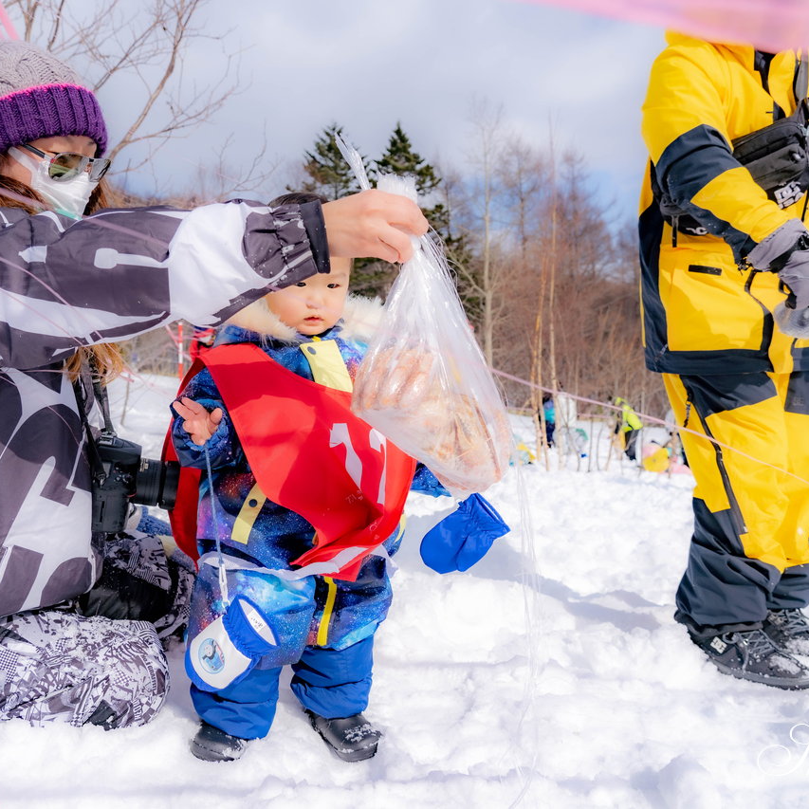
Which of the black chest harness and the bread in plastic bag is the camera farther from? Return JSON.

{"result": "black chest harness"}

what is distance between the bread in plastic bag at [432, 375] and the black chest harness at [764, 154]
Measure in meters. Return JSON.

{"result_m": 0.96}

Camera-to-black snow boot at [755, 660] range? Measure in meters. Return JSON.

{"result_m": 1.65}

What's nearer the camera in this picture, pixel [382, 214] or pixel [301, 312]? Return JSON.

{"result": "pixel [382, 214]"}

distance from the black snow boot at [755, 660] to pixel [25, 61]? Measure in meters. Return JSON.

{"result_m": 1.67}

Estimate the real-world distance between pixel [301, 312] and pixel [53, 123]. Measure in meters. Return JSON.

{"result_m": 0.50}

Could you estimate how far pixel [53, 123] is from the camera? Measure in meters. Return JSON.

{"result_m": 1.36}

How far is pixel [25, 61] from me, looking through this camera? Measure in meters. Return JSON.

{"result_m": 1.37}

